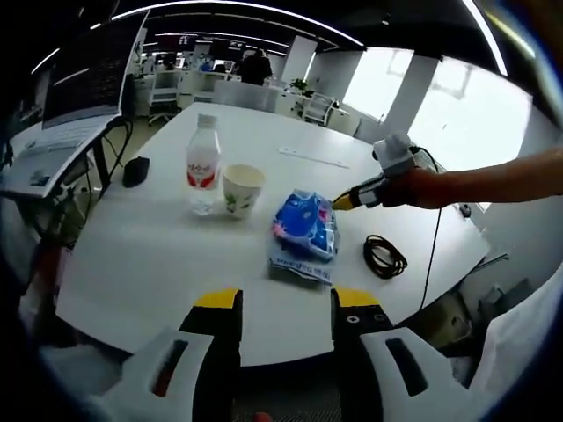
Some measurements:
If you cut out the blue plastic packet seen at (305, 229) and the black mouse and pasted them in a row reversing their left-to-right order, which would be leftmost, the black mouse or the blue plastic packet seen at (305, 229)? The blue plastic packet.
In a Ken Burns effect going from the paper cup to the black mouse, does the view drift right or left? Left.
